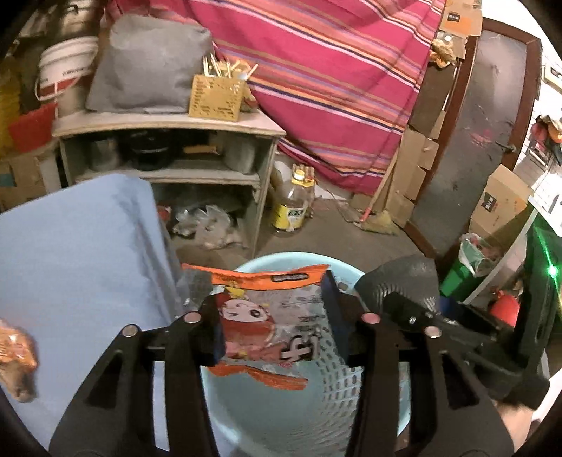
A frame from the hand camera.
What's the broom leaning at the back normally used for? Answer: Sweeping floors
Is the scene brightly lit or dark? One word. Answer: Bright
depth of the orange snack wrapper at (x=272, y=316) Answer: 10.2cm
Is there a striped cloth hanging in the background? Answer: Yes, a pink striped one.
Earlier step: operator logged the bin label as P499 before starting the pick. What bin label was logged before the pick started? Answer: The logged bin label was P499.
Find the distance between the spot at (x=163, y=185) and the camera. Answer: 80.1cm
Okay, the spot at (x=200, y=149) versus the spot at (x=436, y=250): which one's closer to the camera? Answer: the spot at (x=200, y=149)
